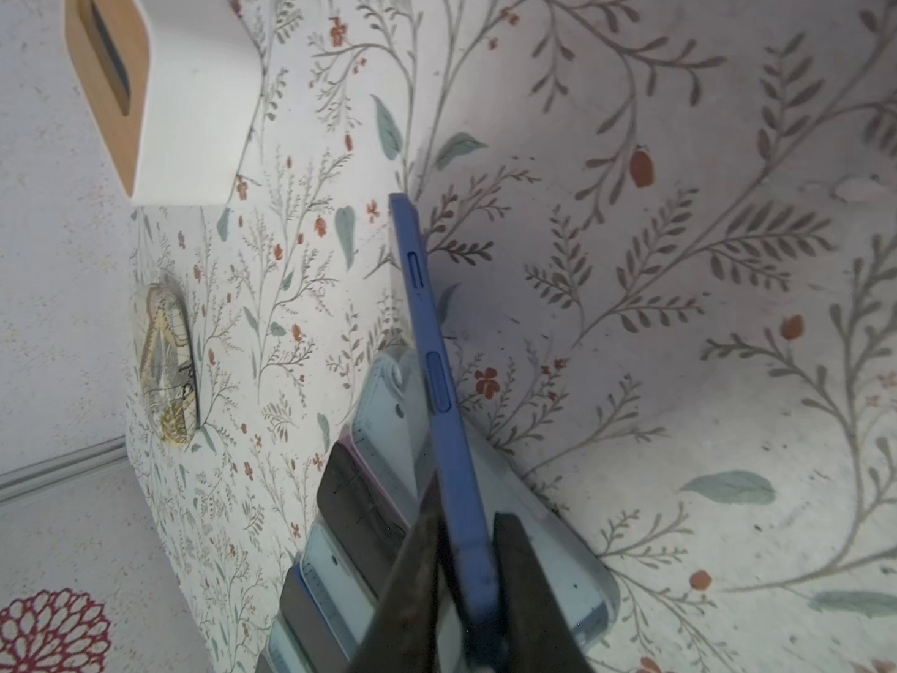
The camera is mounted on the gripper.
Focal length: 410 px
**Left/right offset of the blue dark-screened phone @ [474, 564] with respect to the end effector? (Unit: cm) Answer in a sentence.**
Measured sideways from the fingers, the position of the blue dark-screened phone @ [474, 564] is 0.2 cm to the right.

